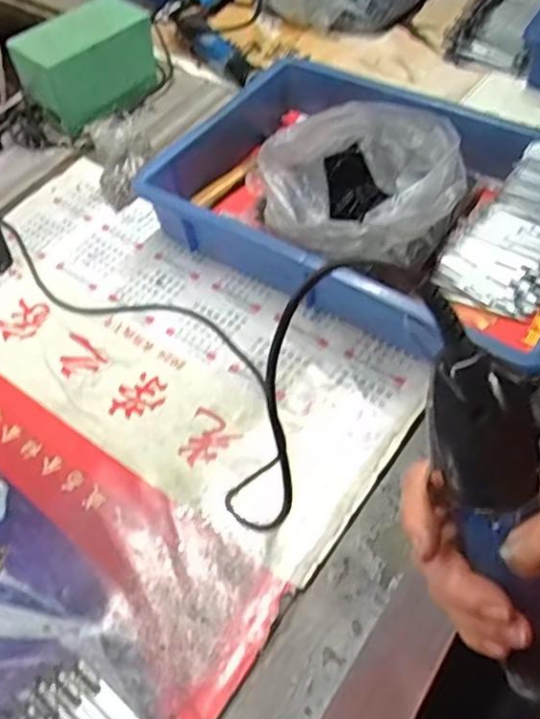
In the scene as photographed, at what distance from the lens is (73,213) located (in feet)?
2.435

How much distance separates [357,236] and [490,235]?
0.501 ft

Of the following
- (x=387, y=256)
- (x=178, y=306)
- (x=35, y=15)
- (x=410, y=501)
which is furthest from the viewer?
(x=35, y=15)

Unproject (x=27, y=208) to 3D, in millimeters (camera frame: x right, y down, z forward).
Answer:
(-284, -178, 749)

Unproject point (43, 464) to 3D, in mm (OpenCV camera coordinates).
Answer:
(-195, 90, 560)

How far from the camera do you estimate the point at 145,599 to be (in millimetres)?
488

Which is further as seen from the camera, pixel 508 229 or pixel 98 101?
pixel 98 101

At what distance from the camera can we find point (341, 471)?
0.530 m

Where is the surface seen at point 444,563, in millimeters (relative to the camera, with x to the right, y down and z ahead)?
(80, 93, 299)

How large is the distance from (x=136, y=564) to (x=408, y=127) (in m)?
0.461

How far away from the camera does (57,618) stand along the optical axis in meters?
0.485

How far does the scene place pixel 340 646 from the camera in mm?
459

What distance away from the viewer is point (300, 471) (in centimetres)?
52.9

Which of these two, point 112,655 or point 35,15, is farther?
point 35,15

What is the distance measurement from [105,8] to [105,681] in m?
0.757

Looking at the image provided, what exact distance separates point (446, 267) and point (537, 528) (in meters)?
0.407

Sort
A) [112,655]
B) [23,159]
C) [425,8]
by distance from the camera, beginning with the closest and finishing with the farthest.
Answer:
[112,655] → [23,159] → [425,8]

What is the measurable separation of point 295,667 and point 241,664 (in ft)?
0.121

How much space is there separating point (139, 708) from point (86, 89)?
26.62 inches

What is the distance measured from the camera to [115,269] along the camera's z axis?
0.690 metres

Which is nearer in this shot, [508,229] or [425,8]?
[508,229]

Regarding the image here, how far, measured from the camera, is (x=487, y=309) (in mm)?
609

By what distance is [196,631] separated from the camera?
47.2cm
